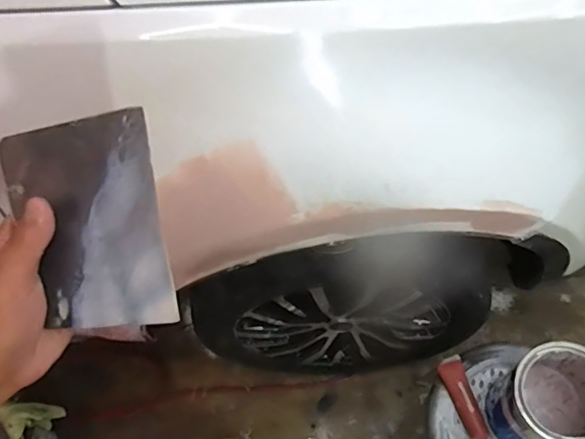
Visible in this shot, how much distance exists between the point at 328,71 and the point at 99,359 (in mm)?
1149

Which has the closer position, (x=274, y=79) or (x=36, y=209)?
(x=36, y=209)

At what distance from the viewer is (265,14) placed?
62.2 centimetres

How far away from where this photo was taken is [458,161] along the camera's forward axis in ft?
2.603

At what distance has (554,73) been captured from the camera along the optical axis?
2.353 feet

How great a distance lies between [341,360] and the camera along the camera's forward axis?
4.443 ft

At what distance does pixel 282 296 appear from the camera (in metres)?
1.016

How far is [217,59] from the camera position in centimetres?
63.9

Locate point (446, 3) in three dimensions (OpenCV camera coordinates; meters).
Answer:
(0.187, -0.258, 0.656)

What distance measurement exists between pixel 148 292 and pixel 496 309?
1332 millimetres

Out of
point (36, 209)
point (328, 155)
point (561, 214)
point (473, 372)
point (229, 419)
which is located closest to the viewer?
point (36, 209)

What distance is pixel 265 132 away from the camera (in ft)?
2.369

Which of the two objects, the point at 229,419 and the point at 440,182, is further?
the point at 229,419

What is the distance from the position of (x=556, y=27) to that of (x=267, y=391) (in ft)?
3.817

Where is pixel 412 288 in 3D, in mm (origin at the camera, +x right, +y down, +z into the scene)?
(231, 134, 985)

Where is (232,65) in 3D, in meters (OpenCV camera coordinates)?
(-0.070, -0.180, 0.649)

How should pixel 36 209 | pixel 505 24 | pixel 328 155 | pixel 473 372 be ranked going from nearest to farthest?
1. pixel 36 209
2. pixel 505 24
3. pixel 328 155
4. pixel 473 372

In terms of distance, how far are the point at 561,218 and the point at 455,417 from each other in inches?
16.69

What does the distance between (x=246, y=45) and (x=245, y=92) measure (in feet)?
0.195

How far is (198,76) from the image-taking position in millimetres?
648

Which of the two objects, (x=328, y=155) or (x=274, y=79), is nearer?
(x=274, y=79)

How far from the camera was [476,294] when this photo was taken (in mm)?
1069

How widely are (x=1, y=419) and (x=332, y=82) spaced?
3.744 ft
